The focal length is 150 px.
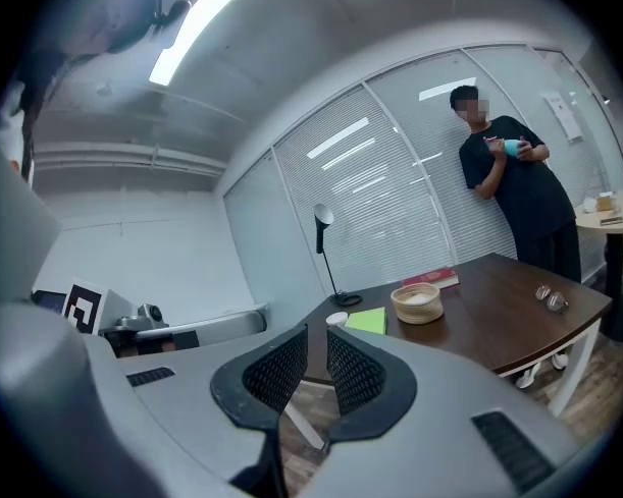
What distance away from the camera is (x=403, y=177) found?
91.5 cm

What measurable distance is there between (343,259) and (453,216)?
86.2 centimetres

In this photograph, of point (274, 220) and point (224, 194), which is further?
point (224, 194)

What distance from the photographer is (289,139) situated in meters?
1.348

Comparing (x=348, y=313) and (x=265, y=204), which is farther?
(x=265, y=204)

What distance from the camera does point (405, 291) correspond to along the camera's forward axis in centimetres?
56.8

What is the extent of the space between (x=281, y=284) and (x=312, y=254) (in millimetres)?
531

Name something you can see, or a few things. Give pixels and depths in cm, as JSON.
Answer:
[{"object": "holder", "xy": [418, 302], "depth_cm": 39.7}]

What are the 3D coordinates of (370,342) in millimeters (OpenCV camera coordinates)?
(33, 52, 74)

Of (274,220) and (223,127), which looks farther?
(223,127)

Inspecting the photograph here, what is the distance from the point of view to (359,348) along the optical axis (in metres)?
0.069

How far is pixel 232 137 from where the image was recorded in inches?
70.13

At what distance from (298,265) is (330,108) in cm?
150.3

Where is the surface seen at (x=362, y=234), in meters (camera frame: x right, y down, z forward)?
(0.385, -0.108, 1.120)

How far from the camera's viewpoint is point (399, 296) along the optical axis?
562 mm

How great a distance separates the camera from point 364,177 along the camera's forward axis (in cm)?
105.4

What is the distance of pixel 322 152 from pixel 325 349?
139.0 centimetres

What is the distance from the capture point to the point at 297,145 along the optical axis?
1.311 m
